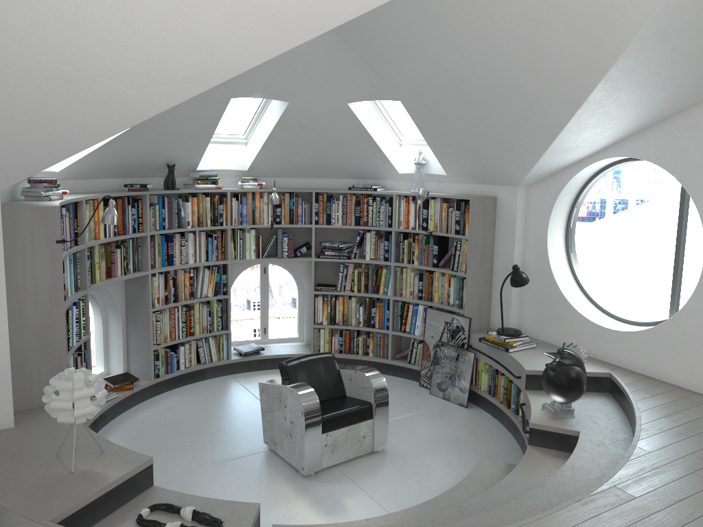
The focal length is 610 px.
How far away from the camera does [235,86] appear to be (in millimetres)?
5312

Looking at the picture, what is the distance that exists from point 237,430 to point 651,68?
4269mm

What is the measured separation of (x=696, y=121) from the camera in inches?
178

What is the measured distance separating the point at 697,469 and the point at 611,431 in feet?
2.89

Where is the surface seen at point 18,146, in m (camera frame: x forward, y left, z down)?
(3.10, 1.70, -0.50)

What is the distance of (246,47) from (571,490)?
118 inches

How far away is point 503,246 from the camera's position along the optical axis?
608cm

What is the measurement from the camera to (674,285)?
20185 millimetres

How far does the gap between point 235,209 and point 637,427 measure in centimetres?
431

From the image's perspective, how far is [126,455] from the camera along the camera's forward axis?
11.4ft

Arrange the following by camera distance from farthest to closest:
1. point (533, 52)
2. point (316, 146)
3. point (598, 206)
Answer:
point (598, 206)
point (316, 146)
point (533, 52)

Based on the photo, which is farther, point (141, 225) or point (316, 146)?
point (316, 146)

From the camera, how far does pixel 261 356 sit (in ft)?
22.6

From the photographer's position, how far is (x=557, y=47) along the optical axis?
3.66 metres

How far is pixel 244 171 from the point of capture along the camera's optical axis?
6.75 metres

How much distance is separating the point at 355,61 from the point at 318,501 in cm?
349

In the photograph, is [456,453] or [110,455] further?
[456,453]

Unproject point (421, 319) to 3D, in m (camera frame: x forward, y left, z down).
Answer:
(6.57, -0.76, 0.80)

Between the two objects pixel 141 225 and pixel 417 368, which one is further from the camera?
pixel 417 368

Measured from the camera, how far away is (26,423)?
387 centimetres

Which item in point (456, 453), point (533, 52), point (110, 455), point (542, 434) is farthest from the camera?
point (456, 453)

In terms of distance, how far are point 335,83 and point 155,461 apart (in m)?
3.54

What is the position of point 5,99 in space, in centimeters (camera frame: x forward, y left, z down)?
(266, 151, -64)
